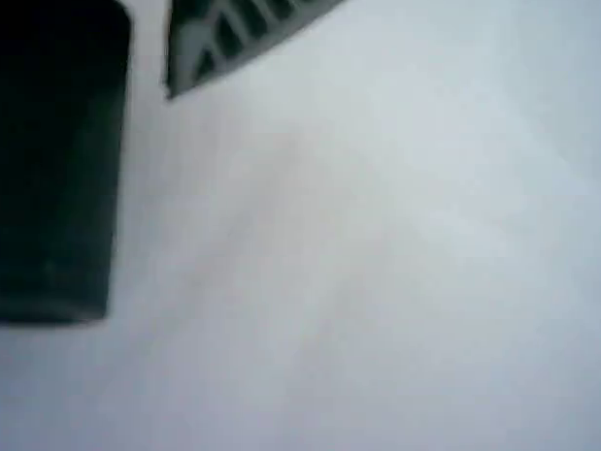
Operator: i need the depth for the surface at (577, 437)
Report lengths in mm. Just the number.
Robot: 130
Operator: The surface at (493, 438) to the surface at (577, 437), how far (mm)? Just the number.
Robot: 25
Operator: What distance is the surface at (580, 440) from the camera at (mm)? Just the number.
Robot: 130
